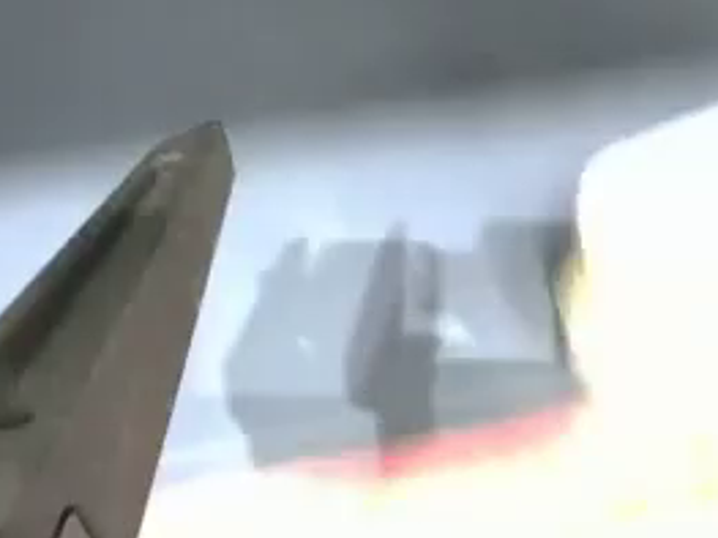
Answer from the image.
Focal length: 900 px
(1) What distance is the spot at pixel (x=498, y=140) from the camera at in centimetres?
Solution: The range from the camera to the spot at pixel (x=498, y=140) is 37.2cm.
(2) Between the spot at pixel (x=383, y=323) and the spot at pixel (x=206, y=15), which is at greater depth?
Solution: Given the spot at pixel (x=383, y=323) and the spot at pixel (x=206, y=15), the farther one from the lens is the spot at pixel (x=206, y=15).
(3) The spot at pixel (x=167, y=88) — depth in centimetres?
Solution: In camera coordinates, the spot at pixel (x=167, y=88) has a depth of 39.4cm.
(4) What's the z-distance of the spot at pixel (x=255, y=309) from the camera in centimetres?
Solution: In this image, the depth of the spot at pixel (x=255, y=309) is roughly 35.2cm.
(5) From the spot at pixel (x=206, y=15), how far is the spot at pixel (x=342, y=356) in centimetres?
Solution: Measured in 3D, the distance from the spot at pixel (x=206, y=15) to the spot at pixel (x=342, y=356) is 17.3cm.
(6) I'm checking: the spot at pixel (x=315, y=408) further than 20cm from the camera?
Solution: yes
